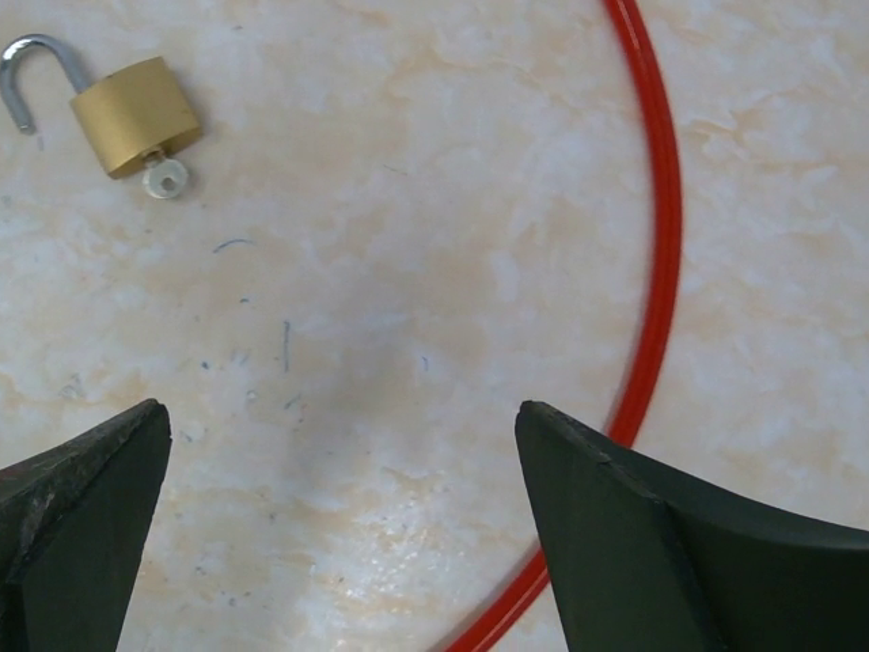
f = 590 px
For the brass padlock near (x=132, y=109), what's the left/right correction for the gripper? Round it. left 4 inches
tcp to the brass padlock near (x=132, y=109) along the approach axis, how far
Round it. 7 inches
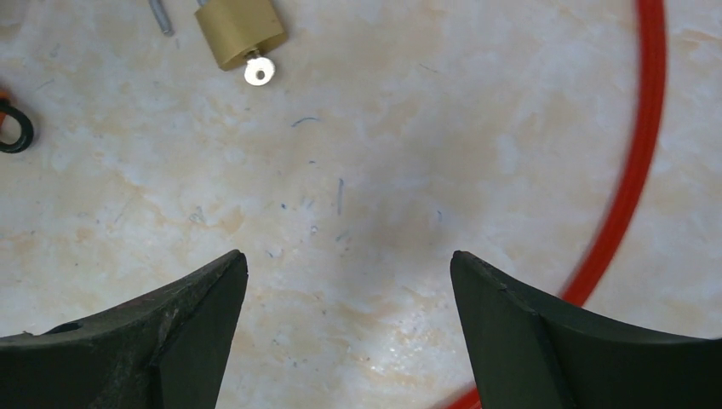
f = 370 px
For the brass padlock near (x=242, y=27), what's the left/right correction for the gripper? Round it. left 3 inches
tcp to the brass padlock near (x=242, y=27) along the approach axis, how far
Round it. 6 inches
